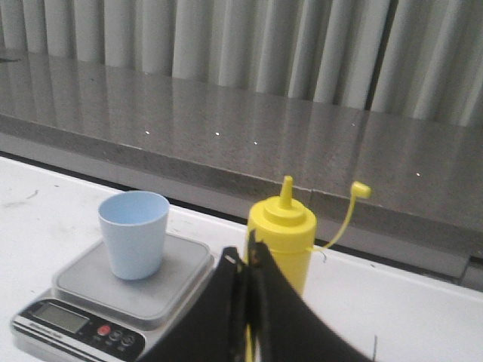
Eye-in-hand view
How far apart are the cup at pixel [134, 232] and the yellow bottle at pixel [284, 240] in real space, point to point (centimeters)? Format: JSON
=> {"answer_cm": 16.2}
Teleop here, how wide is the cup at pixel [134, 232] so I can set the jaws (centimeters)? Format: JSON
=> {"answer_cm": 6.4}
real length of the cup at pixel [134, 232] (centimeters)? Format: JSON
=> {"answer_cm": 10.1}
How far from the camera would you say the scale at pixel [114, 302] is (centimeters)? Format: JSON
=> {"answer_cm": 39.5}
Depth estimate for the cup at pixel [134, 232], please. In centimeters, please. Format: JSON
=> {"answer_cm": 38.2}
